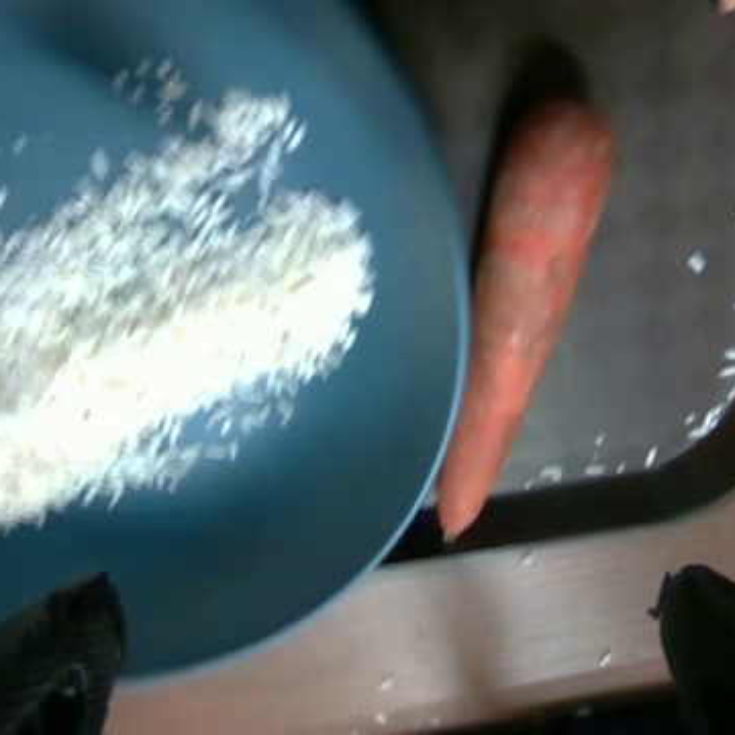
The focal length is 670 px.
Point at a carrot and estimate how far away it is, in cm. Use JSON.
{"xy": [556, 170], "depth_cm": 14.6}
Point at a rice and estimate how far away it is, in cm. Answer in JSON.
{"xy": [139, 315], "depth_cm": 17.3}
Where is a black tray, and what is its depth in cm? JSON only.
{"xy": [723, 90], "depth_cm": 16.4}
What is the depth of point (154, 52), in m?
0.149
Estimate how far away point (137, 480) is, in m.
0.198
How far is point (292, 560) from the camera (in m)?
0.181
